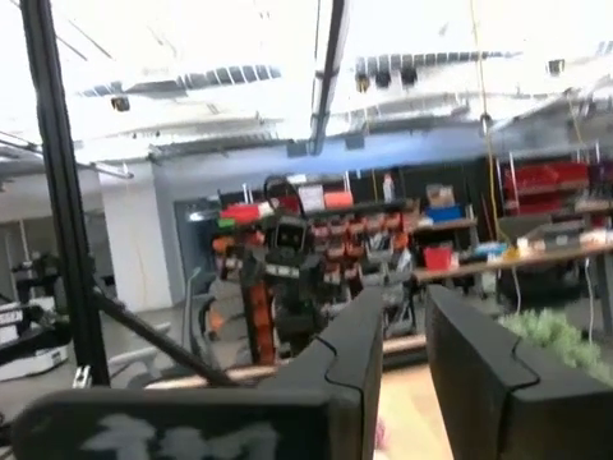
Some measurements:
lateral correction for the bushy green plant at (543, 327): Right
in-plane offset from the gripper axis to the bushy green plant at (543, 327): 0.198 meters right and 0.215 meters down
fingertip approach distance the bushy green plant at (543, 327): 0.311 meters
